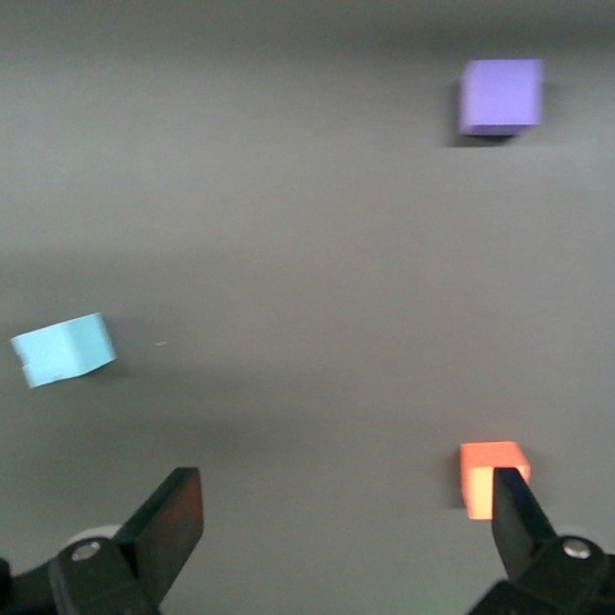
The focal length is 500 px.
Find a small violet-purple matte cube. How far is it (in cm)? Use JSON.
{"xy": [501, 90], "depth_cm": 47.2}
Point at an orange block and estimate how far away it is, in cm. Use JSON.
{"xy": [482, 458], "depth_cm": 55.5}
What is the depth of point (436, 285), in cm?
56.0
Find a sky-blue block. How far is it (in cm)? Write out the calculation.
Pixel: (68, 349)
Edge pixels: (56, 325), (72, 376)
Apparent size = sqrt((72 - 56)^2 + (376 - 325)^2) = 53 px
Real size ≈ 5.8 cm
Depth = focal length * real size / apparent size = 500 * 5.8 / 53 = 54.7 cm
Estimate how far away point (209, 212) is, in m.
0.555
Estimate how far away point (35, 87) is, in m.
0.539
